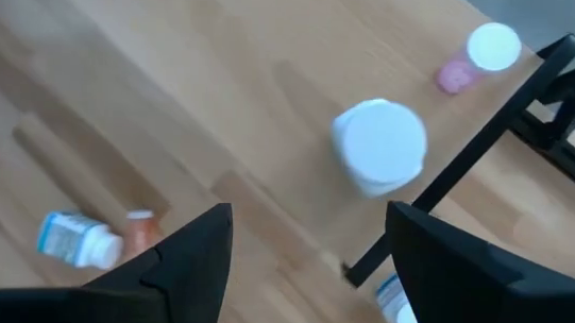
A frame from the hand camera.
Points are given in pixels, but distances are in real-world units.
Input: Point (50, 154) from point (196, 211), distance?
Output: 209 millimetres
Input: What's the distance to point (125, 230) from the camera position?
Output: 419 millimetres
Input: Could you tell me how far apart point (167, 191) and point (569, 81) really are?
Output: 454 millimetres
